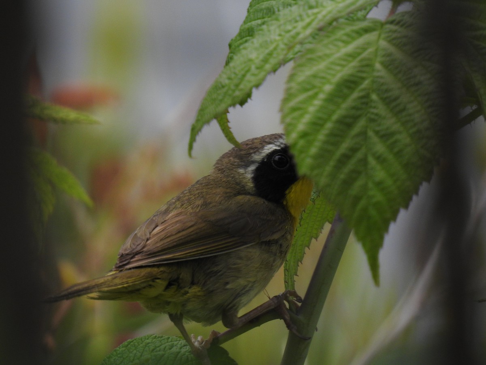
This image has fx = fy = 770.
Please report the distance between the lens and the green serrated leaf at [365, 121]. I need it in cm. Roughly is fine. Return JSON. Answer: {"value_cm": 22}
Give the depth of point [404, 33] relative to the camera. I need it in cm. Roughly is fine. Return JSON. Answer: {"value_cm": 23}
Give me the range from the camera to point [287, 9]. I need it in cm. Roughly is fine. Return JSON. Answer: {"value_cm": 24}
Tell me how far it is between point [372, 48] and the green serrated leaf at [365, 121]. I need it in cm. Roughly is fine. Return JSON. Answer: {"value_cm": 2}
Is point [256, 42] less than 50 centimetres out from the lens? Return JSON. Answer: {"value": true}
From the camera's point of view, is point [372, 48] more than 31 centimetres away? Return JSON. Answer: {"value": false}
